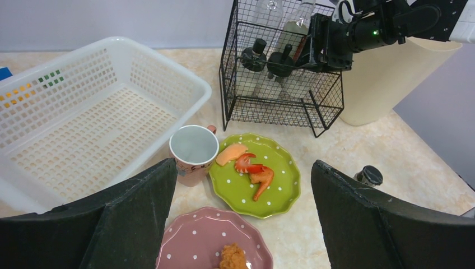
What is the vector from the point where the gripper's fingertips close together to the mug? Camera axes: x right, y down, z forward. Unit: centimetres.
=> (-8.8, -0.4, 29.6)
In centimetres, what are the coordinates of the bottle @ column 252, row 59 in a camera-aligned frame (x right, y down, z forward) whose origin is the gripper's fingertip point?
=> (2.4, -18.0, 36.6)
